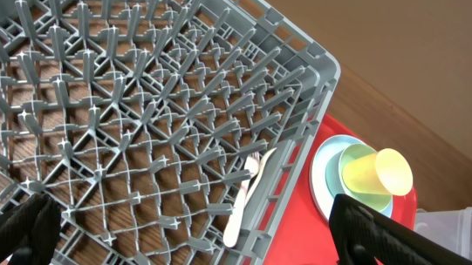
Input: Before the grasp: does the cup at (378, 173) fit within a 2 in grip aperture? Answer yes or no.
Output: no
